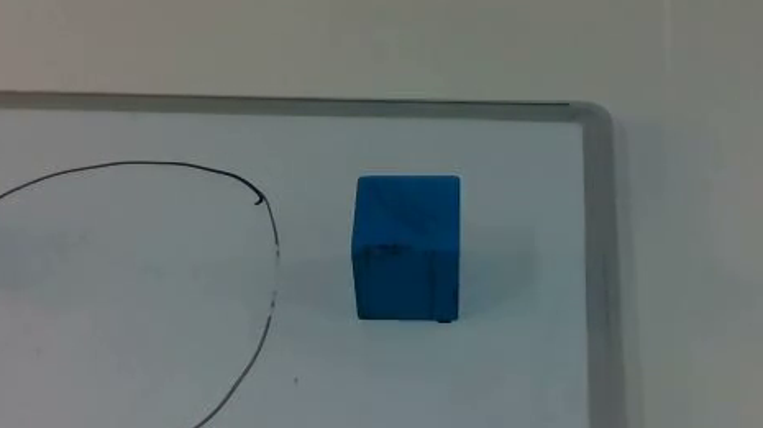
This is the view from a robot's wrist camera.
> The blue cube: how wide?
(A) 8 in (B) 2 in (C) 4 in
(B) 2 in
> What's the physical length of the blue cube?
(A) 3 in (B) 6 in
(A) 3 in
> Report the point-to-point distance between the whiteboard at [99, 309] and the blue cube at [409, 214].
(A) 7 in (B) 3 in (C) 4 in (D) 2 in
(A) 7 in
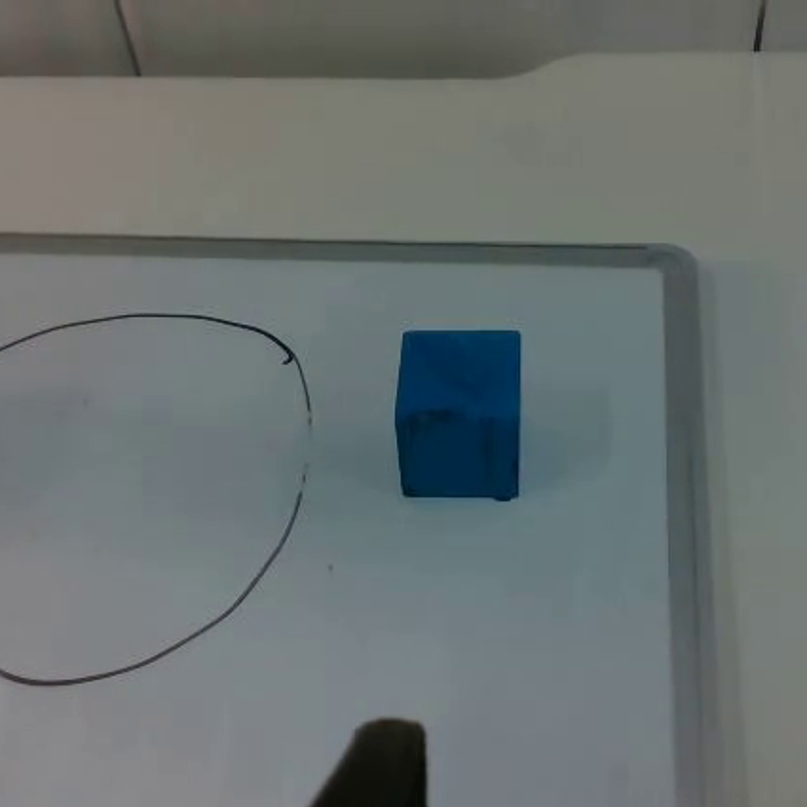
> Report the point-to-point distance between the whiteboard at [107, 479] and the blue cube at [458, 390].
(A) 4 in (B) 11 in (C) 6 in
(C) 6 in
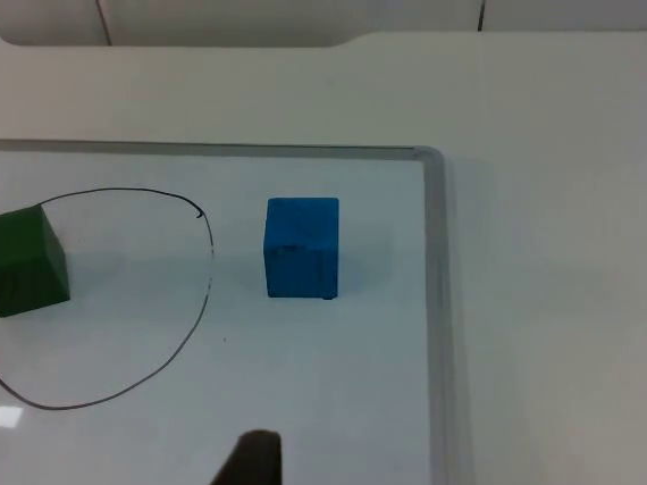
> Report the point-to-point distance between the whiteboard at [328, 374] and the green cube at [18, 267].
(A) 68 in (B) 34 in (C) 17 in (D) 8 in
(D) 8 in
